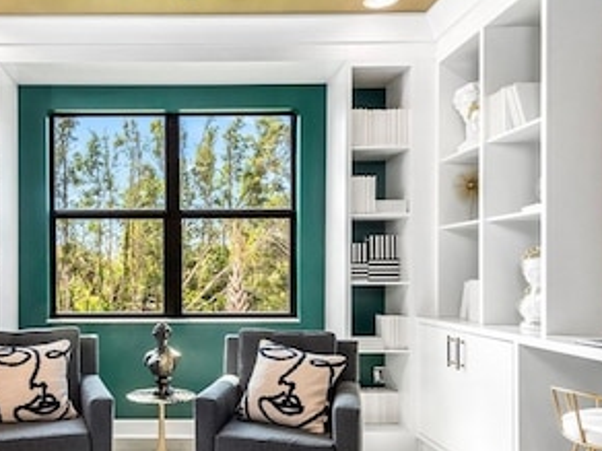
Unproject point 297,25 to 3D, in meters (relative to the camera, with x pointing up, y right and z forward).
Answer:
(1.28, -0.06, 4.54)

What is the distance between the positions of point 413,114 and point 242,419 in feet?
7.79

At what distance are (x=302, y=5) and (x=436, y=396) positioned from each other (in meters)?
2.55

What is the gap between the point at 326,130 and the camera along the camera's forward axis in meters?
5.19

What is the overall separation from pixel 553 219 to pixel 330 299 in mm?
1808

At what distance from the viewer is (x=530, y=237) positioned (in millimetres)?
4085

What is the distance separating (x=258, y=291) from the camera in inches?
202

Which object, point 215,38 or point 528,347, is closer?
point 528,347

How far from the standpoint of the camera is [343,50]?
183 inches

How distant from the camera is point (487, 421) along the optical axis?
11.9 feet

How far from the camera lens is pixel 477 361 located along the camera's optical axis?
3.78 metres

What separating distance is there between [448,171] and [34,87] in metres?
2.99

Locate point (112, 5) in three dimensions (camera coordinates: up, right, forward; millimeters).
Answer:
(1355, -1171, 4102)

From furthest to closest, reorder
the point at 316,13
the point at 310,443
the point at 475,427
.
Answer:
the point at 316,13 > the point at 475,427 > the point at 310,443

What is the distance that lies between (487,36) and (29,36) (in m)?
2.76

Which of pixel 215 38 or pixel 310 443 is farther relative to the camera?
pixel 215 38

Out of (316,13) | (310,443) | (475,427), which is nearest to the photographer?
(310,443)

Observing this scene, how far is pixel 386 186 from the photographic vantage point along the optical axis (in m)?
5.12

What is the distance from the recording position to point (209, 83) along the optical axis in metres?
5.04

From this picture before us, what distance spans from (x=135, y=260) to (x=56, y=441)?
2161 millimetres

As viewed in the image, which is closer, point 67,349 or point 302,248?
point 67,349

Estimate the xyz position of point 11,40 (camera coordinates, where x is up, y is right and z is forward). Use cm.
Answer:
(122, -189, 421)

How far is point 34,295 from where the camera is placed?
4.69m
